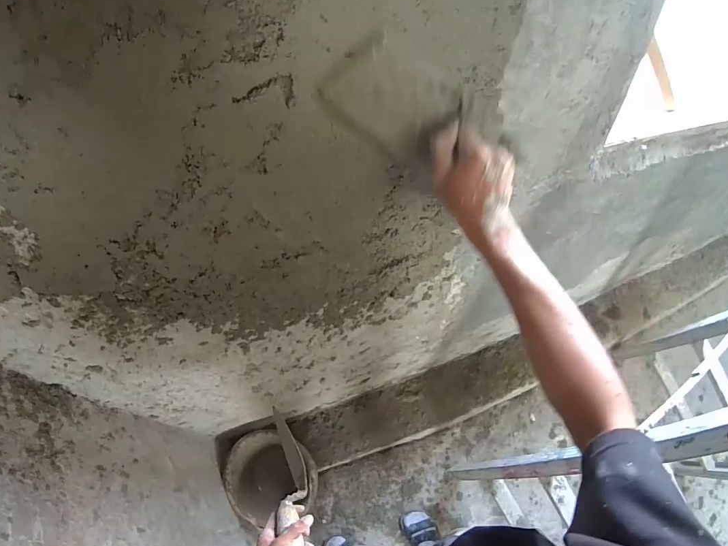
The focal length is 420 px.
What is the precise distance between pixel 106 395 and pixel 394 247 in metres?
0.603

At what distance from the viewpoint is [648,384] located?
1.394 meters

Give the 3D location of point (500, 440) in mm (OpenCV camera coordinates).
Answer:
(495, 592, 1368)

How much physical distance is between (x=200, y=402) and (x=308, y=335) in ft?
1.118

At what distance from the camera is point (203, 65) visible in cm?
27.1

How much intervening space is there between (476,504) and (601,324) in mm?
823

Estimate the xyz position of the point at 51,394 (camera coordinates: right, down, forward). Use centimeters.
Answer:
(-53.4, 18.9, 54.5)

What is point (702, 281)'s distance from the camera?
1418 millimetres

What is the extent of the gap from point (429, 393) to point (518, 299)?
1.054 meters

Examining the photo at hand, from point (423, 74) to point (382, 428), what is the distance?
1.196m

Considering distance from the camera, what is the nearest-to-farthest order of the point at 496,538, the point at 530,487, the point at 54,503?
the point at 496,538 → the point at 54,503 → the point at 530,487

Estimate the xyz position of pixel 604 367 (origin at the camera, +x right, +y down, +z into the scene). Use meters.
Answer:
(0.235, 0.086, 0.353)

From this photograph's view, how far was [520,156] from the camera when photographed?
513 mm

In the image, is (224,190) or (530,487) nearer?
(224,190)

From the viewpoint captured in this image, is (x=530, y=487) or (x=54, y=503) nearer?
(x=54, y=503)

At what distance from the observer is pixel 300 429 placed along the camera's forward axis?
135.0 centimetres

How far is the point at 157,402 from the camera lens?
793mm

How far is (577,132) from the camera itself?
0.516 meters

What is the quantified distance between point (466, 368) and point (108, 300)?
1.188m

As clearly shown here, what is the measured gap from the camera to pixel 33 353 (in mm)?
473

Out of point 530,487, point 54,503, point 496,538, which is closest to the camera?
point 496,538

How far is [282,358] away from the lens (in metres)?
0.849
